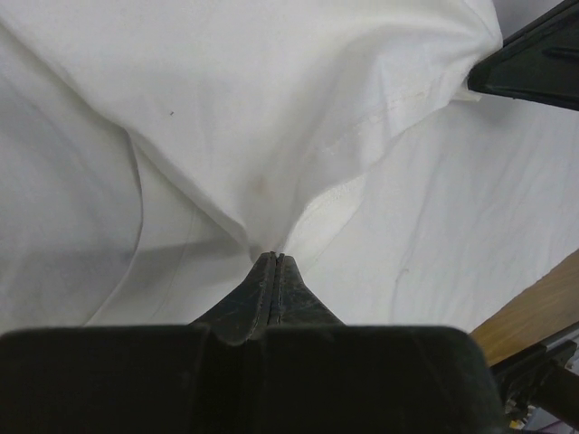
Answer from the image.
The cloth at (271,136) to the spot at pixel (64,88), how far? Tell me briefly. My estimate is 77 millimetres.
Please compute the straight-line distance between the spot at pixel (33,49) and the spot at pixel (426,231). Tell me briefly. It comes to 227 millimetres.
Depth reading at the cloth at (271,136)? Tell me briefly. Close to 154 millimetres.
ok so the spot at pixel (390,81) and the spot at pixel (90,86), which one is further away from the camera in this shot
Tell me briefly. The spot at pixel (390,81) is further away.
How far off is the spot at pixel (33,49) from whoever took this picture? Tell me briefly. It's roughly 104 millimetres from the lens.
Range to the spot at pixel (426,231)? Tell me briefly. 243 millimetres, roughly.
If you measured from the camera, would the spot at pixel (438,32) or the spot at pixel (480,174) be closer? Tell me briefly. The closer one is the spot at pixel (438,32).
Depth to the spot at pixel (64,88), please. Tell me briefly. The spot at pixel (64,88) sits about 112 millimetres away.
